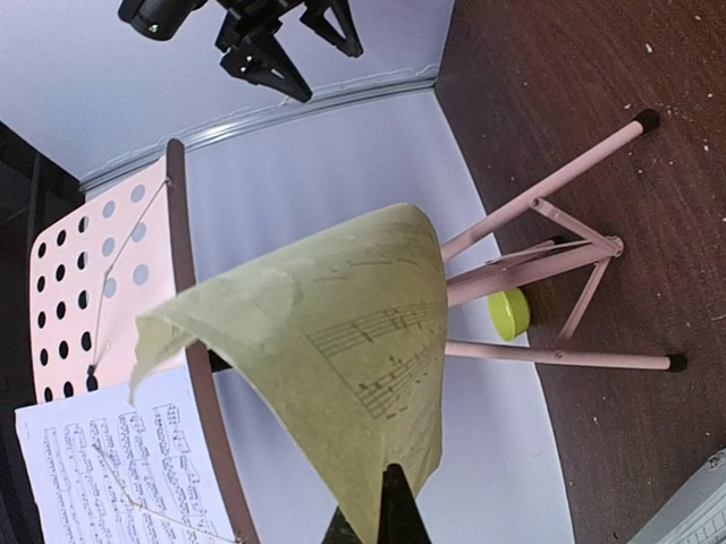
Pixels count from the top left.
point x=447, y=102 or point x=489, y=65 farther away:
Point x=447, y=102
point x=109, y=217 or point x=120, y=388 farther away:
Point x=109, y=217
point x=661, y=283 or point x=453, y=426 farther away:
Point x=453, y=426
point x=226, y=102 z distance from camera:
75.7 centimetres
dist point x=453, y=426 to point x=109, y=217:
66.8 centimetres
